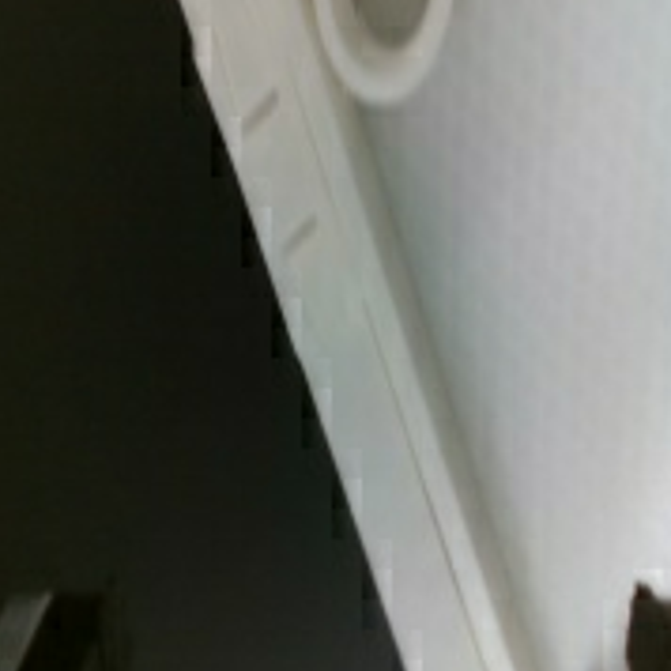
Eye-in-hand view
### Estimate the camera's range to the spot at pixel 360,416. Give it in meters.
0.17 m

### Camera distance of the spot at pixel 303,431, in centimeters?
21 cm

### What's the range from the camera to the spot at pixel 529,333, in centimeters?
18 cm

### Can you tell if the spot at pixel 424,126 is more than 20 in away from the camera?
no

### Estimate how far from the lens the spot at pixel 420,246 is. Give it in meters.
0.18 m

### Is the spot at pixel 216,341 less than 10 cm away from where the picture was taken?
no

